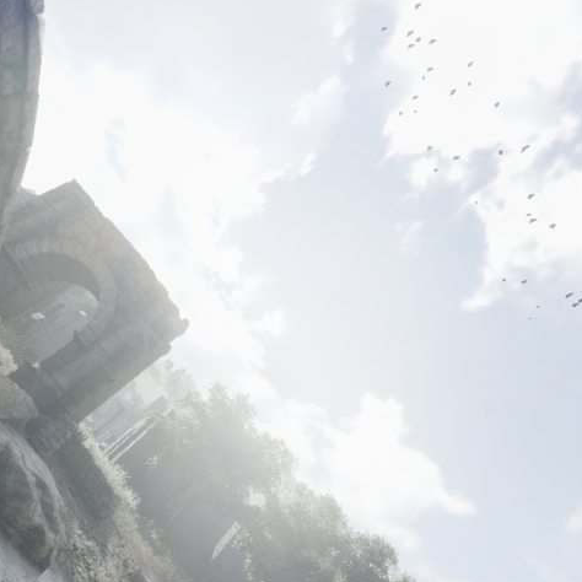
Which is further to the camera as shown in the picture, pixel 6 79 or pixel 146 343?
pixel 146 343

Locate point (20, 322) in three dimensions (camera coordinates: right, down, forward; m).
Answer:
(-18.18, 2.11, 24.40)

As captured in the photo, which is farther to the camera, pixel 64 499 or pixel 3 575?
pixel 64 499

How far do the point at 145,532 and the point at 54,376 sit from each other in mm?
9880

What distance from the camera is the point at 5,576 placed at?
6722 mm

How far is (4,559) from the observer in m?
6.75

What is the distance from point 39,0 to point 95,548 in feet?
41.1

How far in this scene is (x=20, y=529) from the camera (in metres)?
7.00

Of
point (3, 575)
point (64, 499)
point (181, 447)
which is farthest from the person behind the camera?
point (181, 447)

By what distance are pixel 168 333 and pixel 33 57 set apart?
12.4 m

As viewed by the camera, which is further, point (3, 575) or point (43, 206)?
point (43, 206)

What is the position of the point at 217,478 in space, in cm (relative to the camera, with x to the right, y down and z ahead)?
(-387, 957, 1974)

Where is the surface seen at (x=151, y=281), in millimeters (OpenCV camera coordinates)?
(-5681, -358, 15219)

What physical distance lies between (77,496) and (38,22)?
13.1 meters

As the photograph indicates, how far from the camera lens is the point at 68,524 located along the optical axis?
1011cm

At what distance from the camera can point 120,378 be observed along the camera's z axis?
11.7 m

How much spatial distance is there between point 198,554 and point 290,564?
14.3 m

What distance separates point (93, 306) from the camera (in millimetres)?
51022

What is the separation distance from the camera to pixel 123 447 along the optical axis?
3113cm

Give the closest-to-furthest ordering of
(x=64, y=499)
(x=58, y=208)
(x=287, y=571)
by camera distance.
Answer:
(x=64, y=499) < (x=58, y=208) < (x=287, y=571)

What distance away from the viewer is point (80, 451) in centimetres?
1240

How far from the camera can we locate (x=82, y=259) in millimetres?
14316

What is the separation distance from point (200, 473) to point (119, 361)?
406 inches
